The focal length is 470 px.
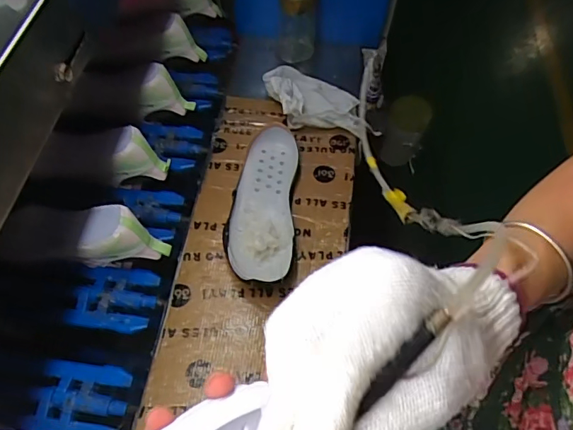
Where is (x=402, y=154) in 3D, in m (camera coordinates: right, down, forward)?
(0.222, -0.116, 0.908)

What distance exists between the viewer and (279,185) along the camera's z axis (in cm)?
68.9

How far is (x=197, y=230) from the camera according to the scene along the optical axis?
66.8cm

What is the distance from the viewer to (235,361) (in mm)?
577

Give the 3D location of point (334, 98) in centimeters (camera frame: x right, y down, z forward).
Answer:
(8.0, -19.6, 79.2)

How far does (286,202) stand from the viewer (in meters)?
0.671

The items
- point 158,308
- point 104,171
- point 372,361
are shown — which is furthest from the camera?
point 104,171

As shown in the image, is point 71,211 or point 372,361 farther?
point 71,211

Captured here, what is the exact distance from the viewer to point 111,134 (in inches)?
28.04

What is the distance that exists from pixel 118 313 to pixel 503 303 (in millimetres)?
517

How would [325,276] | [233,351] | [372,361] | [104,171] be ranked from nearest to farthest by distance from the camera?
1. [372,361]
2. [325,276]
3. [233,351]
4. [104,171]

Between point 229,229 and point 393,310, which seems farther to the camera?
point 229,229

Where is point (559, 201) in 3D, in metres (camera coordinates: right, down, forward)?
(0.182, -0.009, 0.322)

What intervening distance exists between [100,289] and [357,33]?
0.706 meters

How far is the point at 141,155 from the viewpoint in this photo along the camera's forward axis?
0.682 meters

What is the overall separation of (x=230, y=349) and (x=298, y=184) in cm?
26.5

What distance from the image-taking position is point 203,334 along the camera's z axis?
0.591m

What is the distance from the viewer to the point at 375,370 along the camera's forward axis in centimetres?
19.4

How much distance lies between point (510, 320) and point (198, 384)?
0.407 meters

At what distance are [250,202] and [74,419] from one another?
353mm

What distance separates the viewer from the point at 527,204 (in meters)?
0.329

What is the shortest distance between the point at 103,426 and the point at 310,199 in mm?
404

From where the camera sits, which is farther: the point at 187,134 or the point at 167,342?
the point at 187,134
